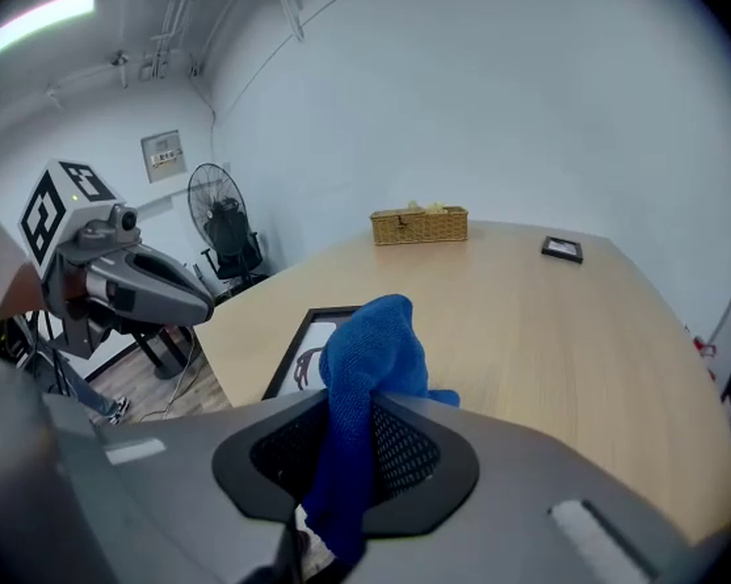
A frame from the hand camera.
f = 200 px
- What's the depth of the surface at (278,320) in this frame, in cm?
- 37.0 cm
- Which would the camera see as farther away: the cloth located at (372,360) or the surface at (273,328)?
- the surface at (273,328)
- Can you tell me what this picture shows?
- A gripper holds a blue cloth over a picture frame on a light wooden table, with a wicker basket and a smaller frame farther back and another gripper at the left.
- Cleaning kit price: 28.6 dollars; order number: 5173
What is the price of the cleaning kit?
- The cleaning kit costs 28.6 dollars.
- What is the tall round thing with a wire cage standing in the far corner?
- A fan
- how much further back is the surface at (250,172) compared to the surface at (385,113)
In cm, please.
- 108.1 cm
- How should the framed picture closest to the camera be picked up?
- Hold it by the edges of its frame and avoid pressing on the front.
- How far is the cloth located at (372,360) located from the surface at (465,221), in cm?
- 66.4 cm
